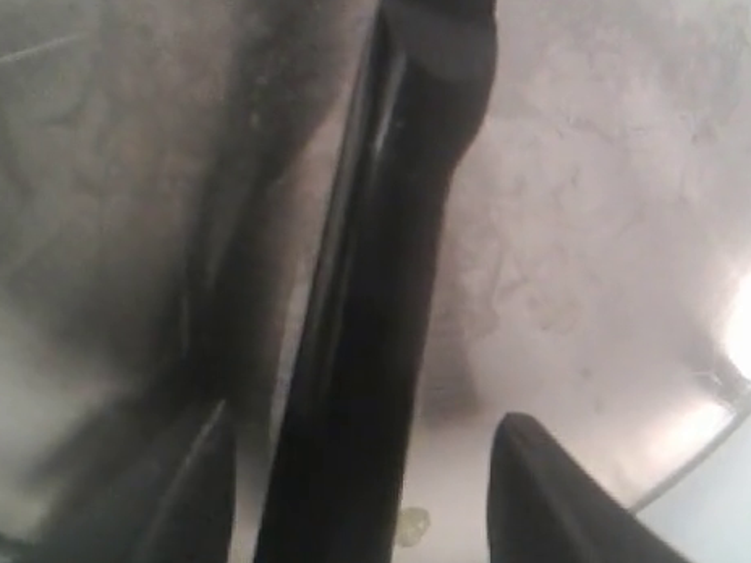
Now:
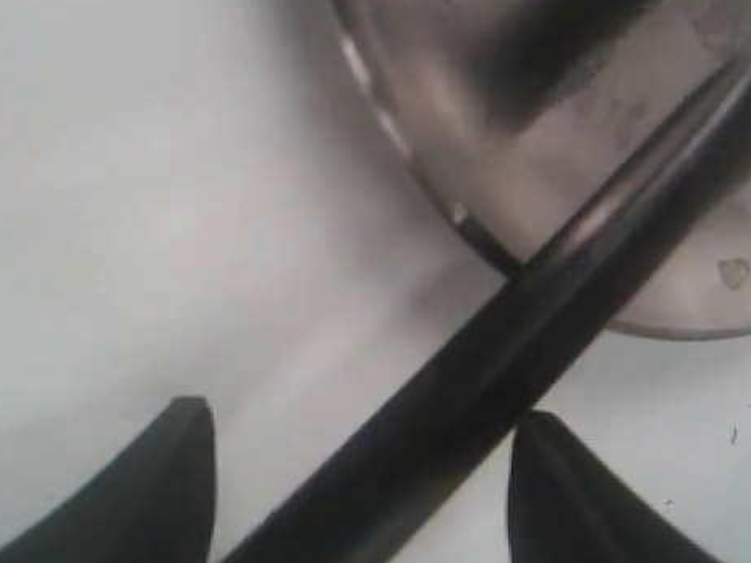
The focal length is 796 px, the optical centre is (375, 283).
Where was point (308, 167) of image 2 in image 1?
out of view
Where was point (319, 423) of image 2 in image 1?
out of view
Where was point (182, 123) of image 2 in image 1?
out of view
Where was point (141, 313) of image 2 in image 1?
out of view
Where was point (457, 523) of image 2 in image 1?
out of view
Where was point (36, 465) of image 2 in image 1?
out of view
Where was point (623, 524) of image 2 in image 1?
on the gripper
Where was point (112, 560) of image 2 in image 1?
on the gripper
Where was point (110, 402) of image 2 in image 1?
out of view
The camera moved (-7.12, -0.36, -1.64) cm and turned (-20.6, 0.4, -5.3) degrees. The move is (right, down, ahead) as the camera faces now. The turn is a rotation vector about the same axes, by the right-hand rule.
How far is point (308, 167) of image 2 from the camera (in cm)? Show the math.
In image 1: out of view, so can't triangulate
Estimated depth: about 12.0 cm
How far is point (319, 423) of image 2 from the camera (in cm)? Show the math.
In image 1: out of view, so can't triangulate
Estimated depth: about 14.8 cm
